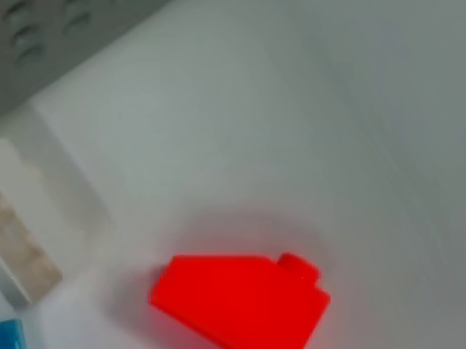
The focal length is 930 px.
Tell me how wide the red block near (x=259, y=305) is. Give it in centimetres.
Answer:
about 1.9 centimetres
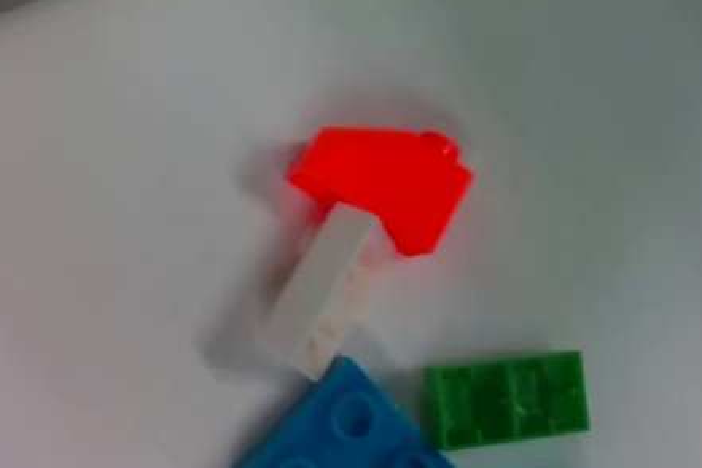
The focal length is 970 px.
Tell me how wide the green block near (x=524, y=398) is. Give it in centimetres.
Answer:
about 1.5 centimetres
